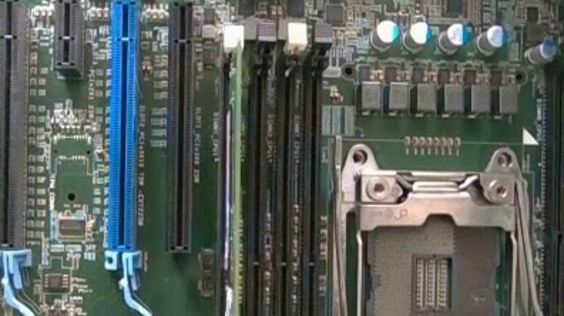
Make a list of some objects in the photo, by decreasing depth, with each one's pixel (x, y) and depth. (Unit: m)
1. cylindrical capacitor: [492, 40], 0.208 m
2. cylindrical capacitor: [450, 40], 0.207 m
3. cylindrical capacitor: [418, 34], 0.207 m
4. cylindrical capacitor: [385, 34], 0.207 m
5. black memory slot: [181, 80], 0.206 m

